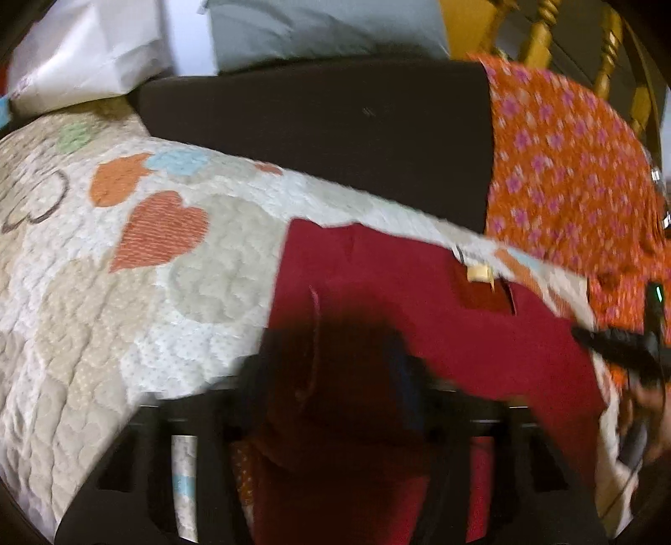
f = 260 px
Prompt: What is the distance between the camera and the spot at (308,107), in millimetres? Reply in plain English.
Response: In camera coordinates, the spot at (308,107) has a depth of 297 mm.

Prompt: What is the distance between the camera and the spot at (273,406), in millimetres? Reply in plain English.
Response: In camera coordinates, the spot at (273,406) has a depth of 117 mm.

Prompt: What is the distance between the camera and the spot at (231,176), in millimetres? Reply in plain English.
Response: In camera coordinates, the spot at (231,176) has a depth of 259 mm.

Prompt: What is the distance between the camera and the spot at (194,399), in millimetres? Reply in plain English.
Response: In camera coordinates, the spot at (194,399) has a depth of 68 mm.

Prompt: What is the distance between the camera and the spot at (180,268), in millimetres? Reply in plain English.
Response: In camera coordinates, the spot at (180,268) has a depth of 170 mm.

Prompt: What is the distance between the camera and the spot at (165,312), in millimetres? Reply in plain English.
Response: In camera coordinates, the spot at (165,312) has a depth of 146 mm.

